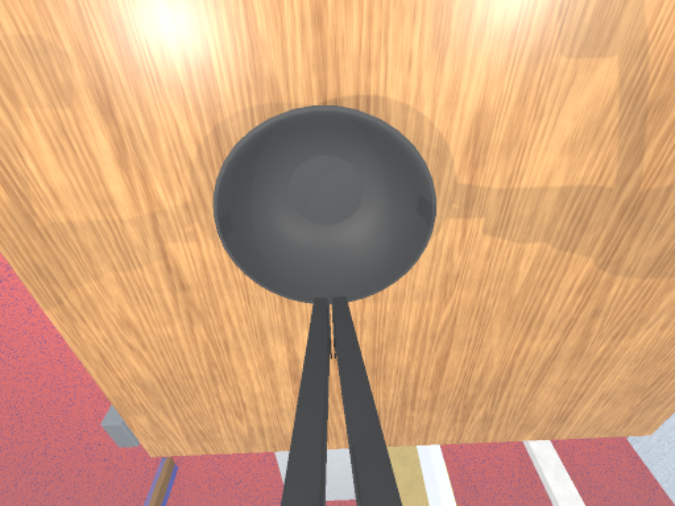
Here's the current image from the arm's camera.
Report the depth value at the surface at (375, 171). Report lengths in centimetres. 32.1
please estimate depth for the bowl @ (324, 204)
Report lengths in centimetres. 34.4
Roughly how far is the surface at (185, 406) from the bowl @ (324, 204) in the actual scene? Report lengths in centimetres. 44.2
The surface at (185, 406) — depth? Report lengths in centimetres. 55.1
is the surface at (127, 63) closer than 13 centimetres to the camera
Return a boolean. false
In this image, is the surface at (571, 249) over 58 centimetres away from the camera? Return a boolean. false
